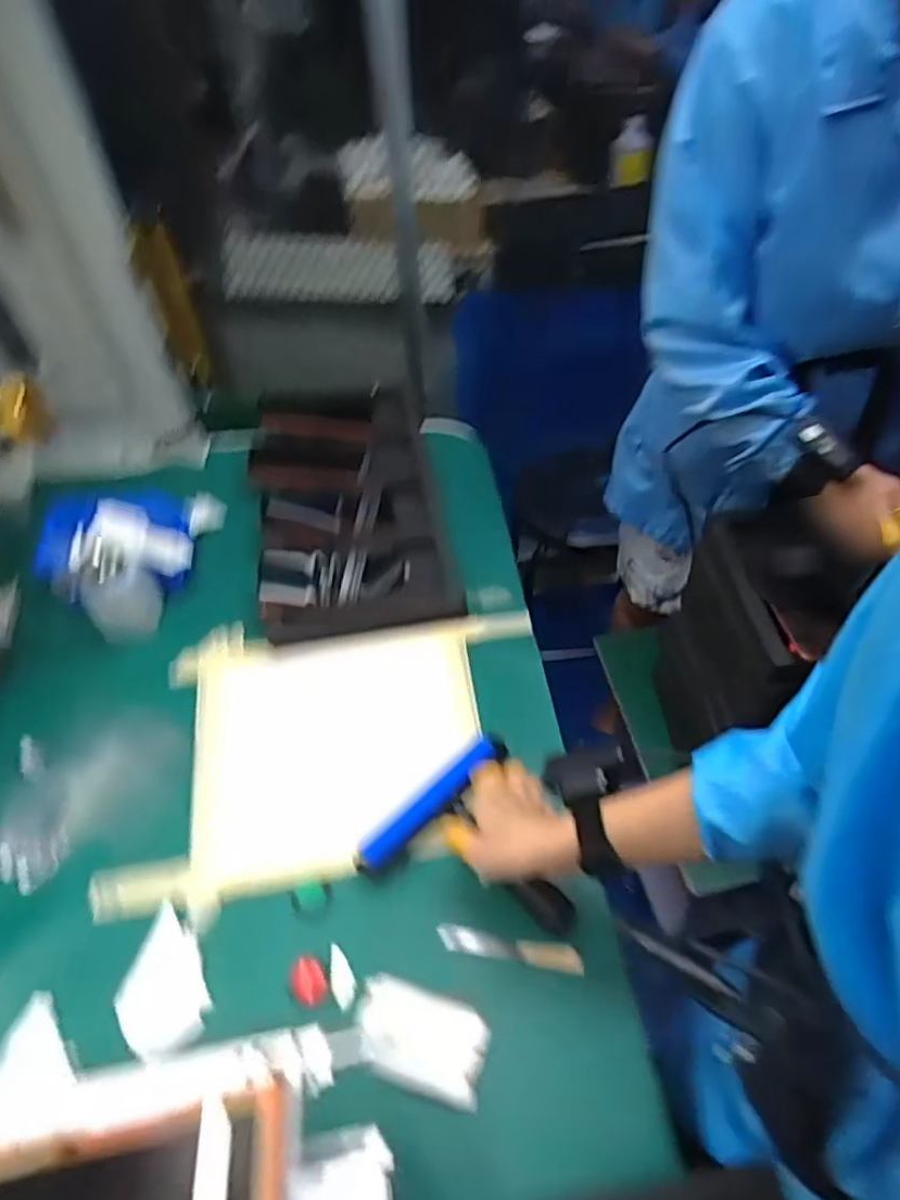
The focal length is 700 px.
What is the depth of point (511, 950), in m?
0.579
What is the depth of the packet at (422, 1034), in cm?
52.9
